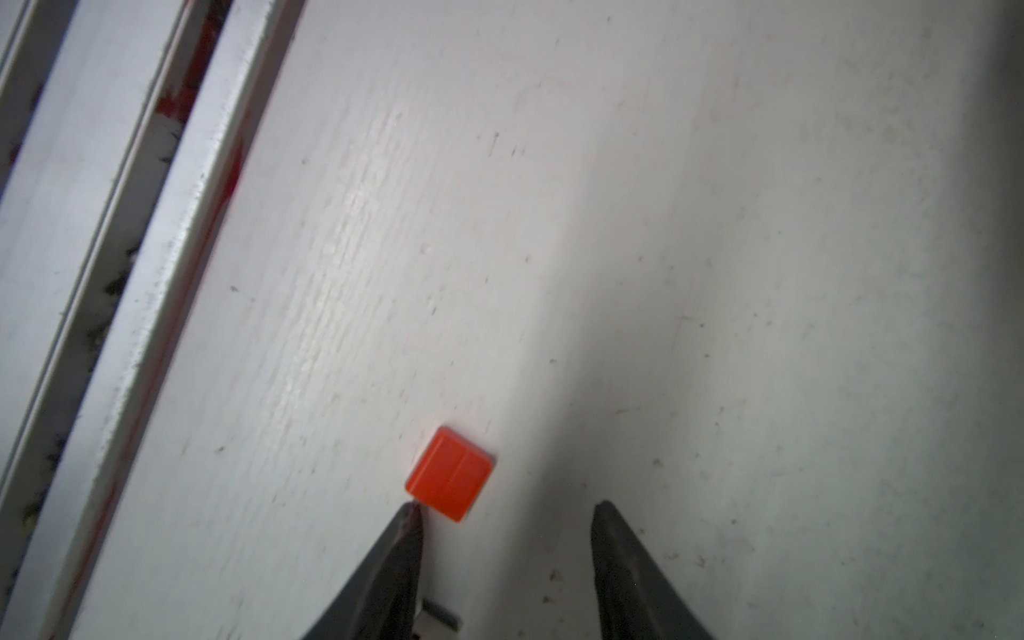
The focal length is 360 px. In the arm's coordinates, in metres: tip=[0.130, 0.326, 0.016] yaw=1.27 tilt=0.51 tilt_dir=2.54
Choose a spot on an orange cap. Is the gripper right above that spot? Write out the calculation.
Orange cap: pixel (449, 473)
Where the gripper would land: (507, 509)
Offset right in the image ≈ -0.016 m
Offset up in the image ≈ 0.013 m
Image right, in the arm's axes = (cos(yaw), sin(yaw)) = (cos(1.27), sin(1.27)) = (0.296, 0.955)
Image up, in the arm's axes = (-sin(yaw), cos(yaw)) = (-0.955, 0.296)
Move = offset right · image right + offset up · image up = -0.016 · (0.296, 0.955) + 0.013 · (-0.955, 0.296) = (-0.017, -0.011) m
Target = tip + move = (0.130, 0.326) + (-0.017, -0.011) = (0.113, 0.315) m
Distance to move = √((-0.017)² + (-0.011)²) = 0.02025 m
Lined up (within 0.02 m)? 0.02025 ≥ 0.02, so no
